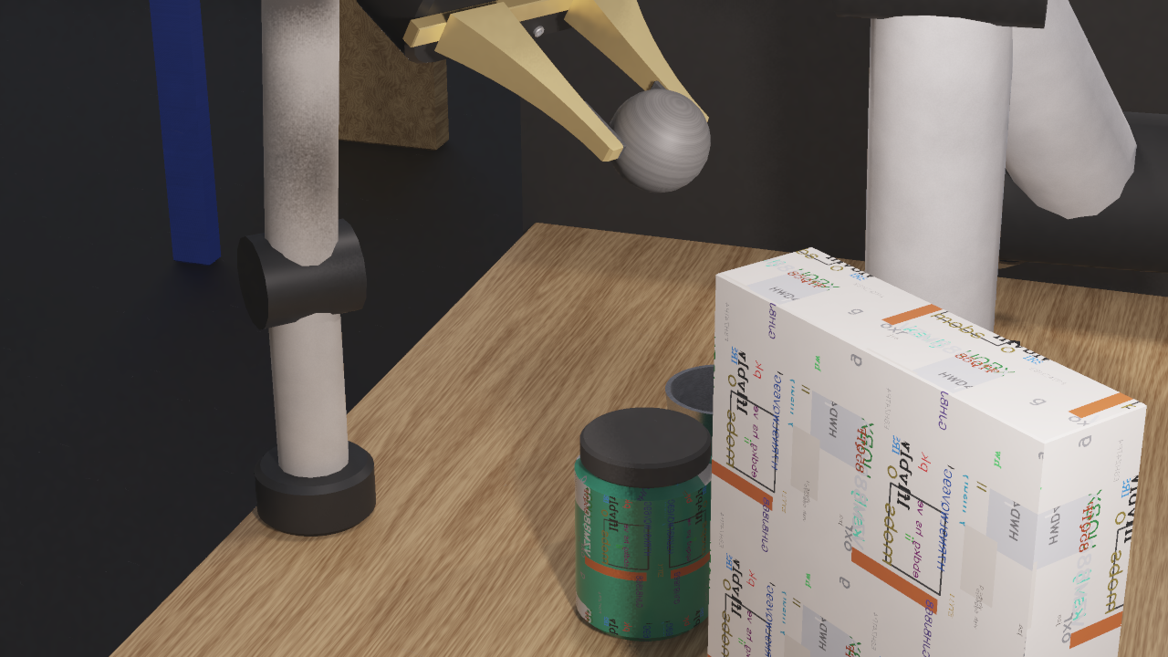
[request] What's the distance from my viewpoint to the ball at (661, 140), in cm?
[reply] 78.4 centimetres
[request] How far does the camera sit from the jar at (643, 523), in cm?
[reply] 114.0 centimetres
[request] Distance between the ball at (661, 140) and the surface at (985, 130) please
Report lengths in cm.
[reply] 34.3 centimetres
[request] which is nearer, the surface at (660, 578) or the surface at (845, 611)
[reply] the surface at (845, 611)
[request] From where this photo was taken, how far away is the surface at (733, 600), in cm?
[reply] 96.8 centimetres
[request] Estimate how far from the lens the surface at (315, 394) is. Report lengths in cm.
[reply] 126.2 centimetres
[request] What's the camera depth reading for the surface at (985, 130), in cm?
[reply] 107.6 centimetres
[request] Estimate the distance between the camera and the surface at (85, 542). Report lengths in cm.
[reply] 250.3 centimetres
